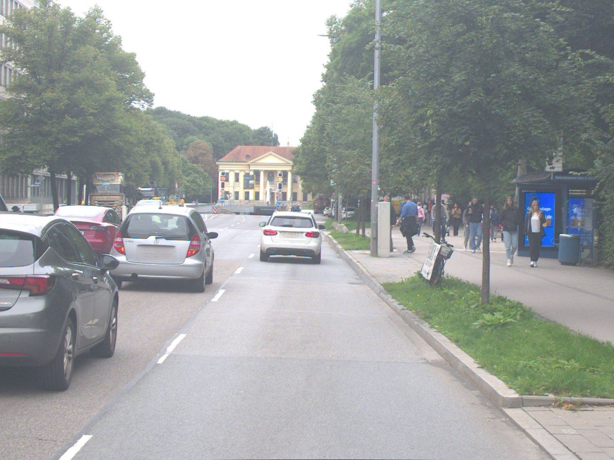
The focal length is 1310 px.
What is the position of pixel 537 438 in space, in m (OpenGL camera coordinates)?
(1.63, -1.47, -9.28)

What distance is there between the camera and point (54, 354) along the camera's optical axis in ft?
32.1

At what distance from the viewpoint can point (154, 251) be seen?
76.4 feet

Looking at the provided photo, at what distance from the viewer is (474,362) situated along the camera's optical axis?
13280 millimetres

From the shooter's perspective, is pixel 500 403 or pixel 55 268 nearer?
pixel 55 268

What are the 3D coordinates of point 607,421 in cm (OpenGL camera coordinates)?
(224, -142, -980)

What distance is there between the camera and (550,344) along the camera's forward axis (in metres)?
14.9

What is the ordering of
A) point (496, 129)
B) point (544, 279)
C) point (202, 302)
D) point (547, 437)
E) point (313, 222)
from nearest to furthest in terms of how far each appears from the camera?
point (547, 437) → point (496, 129) → point (202, 302) → point (544, 279) → point (313, 222)

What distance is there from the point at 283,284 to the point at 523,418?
1631cm

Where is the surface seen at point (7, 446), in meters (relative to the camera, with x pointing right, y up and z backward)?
(-1.89, -1.36, -8.33)

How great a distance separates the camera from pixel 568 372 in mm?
12167

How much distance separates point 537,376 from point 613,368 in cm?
120

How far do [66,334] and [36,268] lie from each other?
623 millimetres

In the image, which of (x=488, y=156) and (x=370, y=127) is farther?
(x=370, y=127)

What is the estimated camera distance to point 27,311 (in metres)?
9.83

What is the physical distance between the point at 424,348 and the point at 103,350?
433 cm

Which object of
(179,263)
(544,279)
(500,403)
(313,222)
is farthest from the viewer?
(313,222)

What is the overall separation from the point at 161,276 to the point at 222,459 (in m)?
15.2

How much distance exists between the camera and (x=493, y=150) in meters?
18.6

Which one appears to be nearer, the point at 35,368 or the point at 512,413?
the point at 35,368

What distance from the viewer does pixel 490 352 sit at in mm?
13629

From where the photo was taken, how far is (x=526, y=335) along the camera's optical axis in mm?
15923

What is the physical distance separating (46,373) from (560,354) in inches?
252
